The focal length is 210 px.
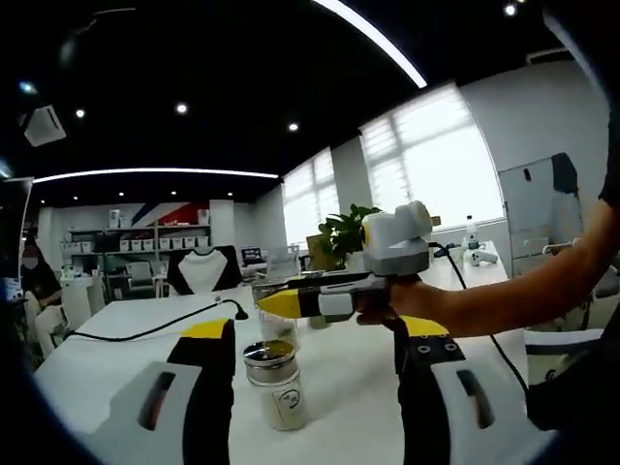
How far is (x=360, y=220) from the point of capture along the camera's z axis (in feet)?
3.327

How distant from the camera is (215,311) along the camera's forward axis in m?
0.578

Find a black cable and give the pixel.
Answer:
[148, 331]

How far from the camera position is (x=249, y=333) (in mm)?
386

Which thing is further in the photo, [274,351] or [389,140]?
[389,140]

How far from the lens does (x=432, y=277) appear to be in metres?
0.666

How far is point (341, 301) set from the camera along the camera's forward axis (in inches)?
6.82

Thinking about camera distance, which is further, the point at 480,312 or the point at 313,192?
the point at 313,192

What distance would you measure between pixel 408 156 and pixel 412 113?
2.037ft

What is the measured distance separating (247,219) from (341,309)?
5.633m

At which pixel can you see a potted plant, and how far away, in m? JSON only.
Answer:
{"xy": [349, 232], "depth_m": 0.987}

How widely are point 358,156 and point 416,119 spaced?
104.9cm

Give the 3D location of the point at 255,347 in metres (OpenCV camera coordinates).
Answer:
(-0.052, 0.099, 0.148)

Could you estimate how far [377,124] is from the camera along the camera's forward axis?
2608mm

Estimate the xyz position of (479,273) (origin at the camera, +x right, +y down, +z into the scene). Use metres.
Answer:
(0.553, 0.145, 0.520)

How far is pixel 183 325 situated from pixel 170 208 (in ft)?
16.845

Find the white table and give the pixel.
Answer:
(116, 373)

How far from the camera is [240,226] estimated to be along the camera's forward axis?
5257mm

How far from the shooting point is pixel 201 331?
84 millimetres
